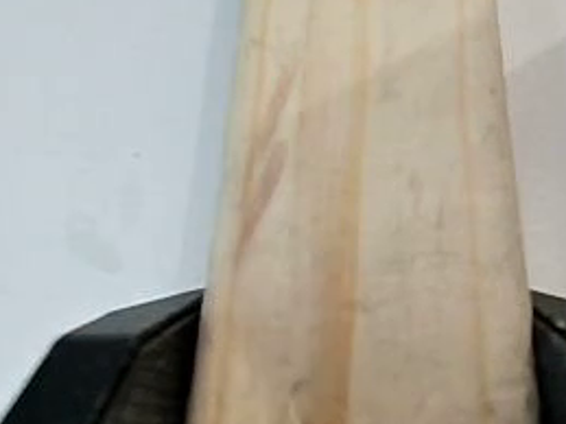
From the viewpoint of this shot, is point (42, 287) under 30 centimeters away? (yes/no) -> Yes.
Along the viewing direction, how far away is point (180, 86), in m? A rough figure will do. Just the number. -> 0.13
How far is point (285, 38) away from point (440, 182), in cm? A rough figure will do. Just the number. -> 3
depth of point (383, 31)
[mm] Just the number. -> 101
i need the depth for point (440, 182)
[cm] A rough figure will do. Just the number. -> 9
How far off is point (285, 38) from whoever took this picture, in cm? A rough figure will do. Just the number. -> 10
